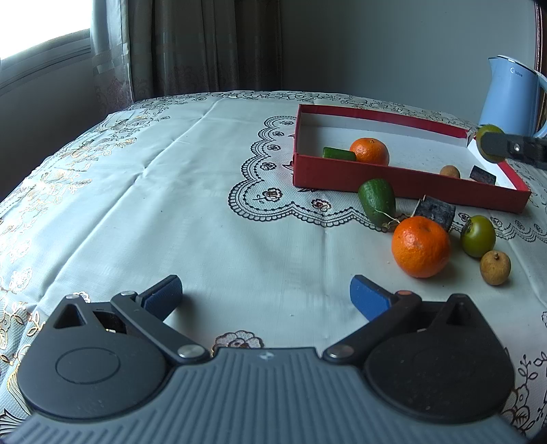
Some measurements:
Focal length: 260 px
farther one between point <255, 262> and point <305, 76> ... point <305, 76>
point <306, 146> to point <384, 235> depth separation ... 121mm
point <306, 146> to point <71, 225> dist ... 287mm
